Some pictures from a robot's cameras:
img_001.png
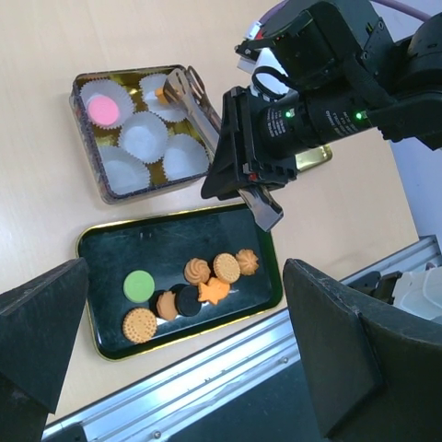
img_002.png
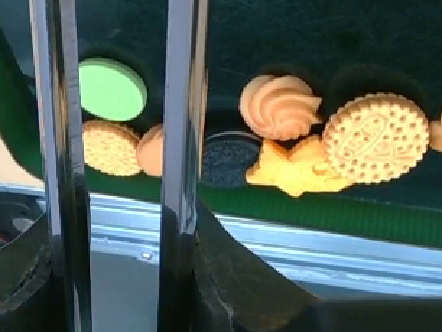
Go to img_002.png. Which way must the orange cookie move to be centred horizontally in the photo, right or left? left
